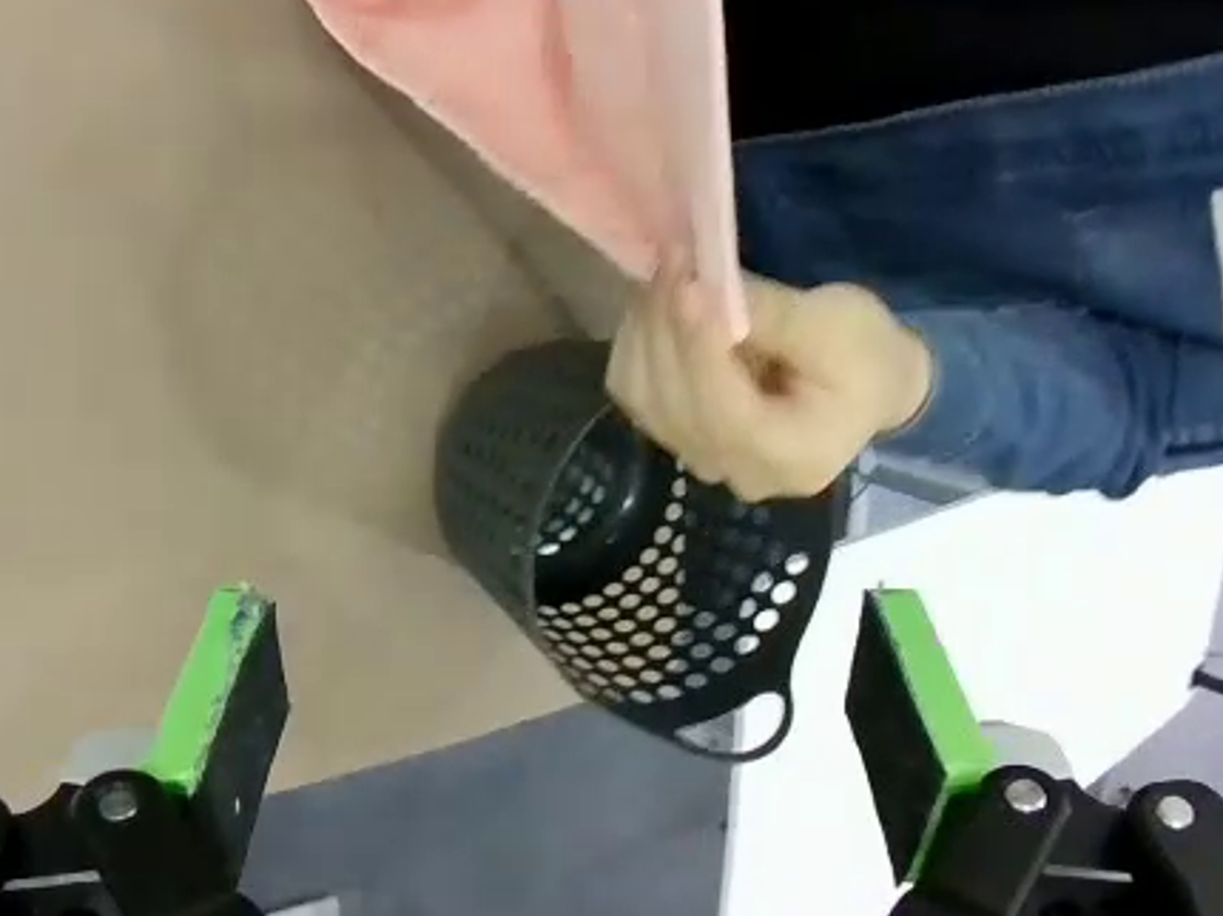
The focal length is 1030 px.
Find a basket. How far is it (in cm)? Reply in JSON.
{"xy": [598, 541], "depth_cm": 80.5}
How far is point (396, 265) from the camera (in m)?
0.70
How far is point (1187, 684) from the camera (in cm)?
152.6
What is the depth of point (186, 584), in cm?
65.5
